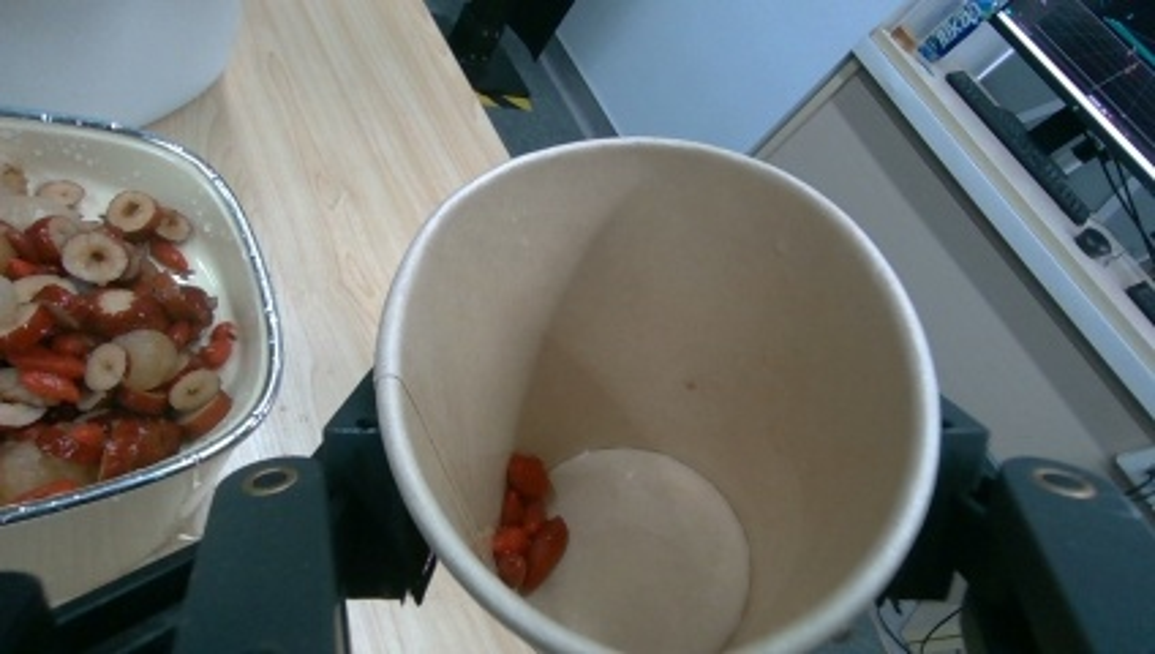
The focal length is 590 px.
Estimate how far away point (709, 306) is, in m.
0.116
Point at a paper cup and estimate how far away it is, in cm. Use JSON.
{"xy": [652, 328], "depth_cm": 12.8}
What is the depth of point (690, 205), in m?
0.099
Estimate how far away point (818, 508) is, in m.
0.092
